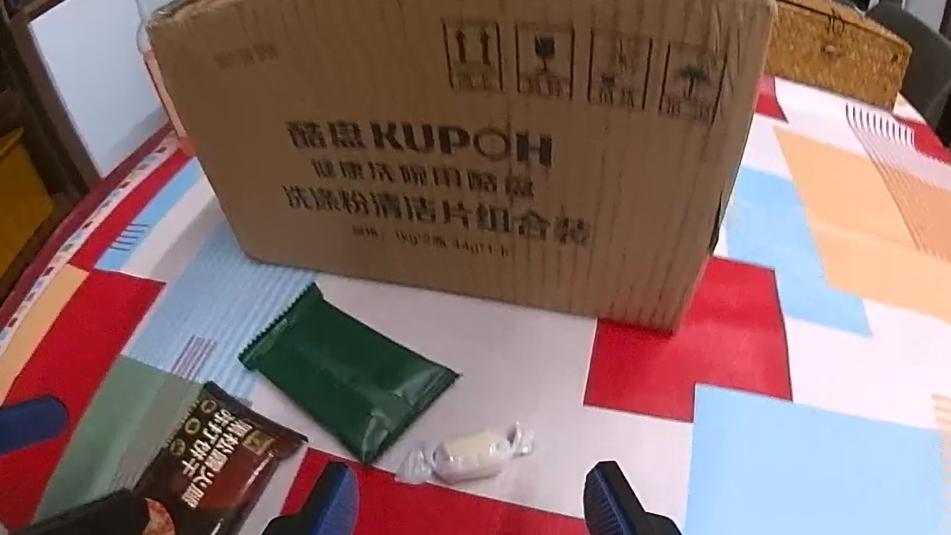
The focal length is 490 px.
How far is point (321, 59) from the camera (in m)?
0.141
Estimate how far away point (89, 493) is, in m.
0.181
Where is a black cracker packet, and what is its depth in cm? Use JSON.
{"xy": [212, 480], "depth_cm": 16.9}
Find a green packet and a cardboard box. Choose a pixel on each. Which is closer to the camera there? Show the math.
Green packet: at (350, 377), depth ≈ 20.2 cm
Cardboard box: at (464, 128), depth ≈ 15.2 cm
Depths: 15.2 < 20.2
Answer: cardboard box
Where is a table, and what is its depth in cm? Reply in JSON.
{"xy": [859, 507], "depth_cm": 15.0}
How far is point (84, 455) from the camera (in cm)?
19.4
